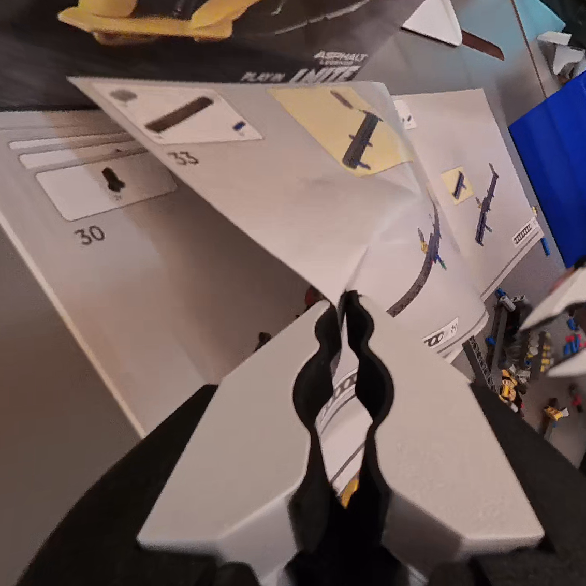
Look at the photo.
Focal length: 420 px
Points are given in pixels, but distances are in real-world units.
Pixel column 188, row 13 and pixel column 123, row 529 are 0.176 m apart.
Ranking pixel column 95, row 82 and pixel column 229, row 481 by depth, the farther comes out as pixel column 95, row 82.
Measured point to point, pixel column 560, row 518 and pixel column 229, row 481 are 0.056 m apart.
Of pixel column 7, row 110 and pixel column 506, row 76, nearest the camera position is pixel column 7, row 110.
Looking through the camera, pixel column 188, row 13 is about 0.175 m away.
Pixel column 123, row 529 lies at roughly 0.065 m from the camera.
The Euclidean distance from pixel column 7, row 110 to pixel column 506, row 76 measures 0.621 m.
From the look of it, pixel column 560, row 518 is 0.058 m from the camera.
